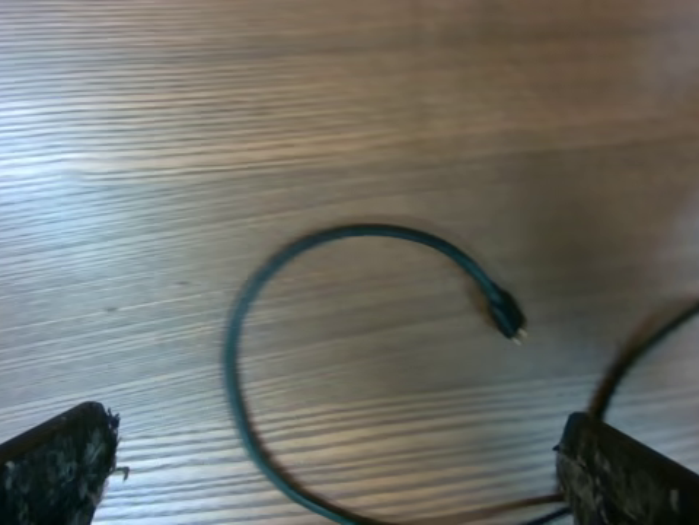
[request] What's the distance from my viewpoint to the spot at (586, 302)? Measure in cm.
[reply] Looks like 25.5 cm.
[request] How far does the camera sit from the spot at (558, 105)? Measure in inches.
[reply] Close to 9.3 in.
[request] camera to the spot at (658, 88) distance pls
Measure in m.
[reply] The camera is 0.244 m from the spot at (658, 88).
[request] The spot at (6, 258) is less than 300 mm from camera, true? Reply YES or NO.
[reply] YES.
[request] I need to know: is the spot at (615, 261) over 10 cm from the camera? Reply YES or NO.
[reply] YES.
